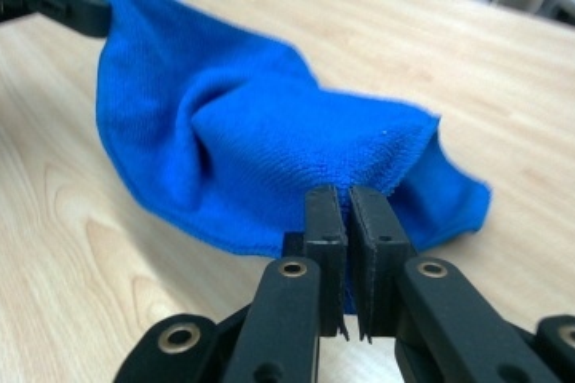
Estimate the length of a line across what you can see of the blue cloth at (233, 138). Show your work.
Real span ≈ 20.8 cm
Edges: (98, 86), (469, 229)
Apparent span = sqrt((469 - 98)^2 + (229 - 86)^2) = 398 px
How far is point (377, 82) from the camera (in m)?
0.307
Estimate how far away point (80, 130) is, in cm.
27.3
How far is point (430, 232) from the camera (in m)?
0.183
